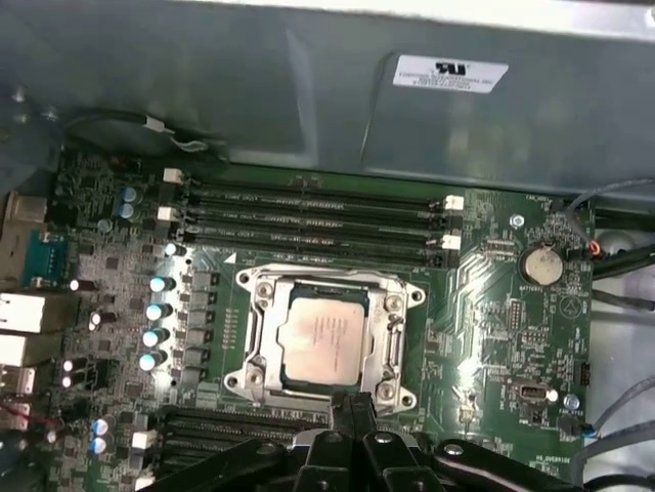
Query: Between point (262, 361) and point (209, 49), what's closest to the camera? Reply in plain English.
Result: It looks like point (209, 49) is nearer.
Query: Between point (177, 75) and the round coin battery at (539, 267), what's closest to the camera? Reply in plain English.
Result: It looks like point (177, 75) is nearer.
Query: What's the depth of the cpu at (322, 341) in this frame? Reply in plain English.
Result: Approximately 21.1 cm.
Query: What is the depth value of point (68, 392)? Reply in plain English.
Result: Its depth is about 21.8 cm.
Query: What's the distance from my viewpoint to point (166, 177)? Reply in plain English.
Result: Close to 21.0 cm.
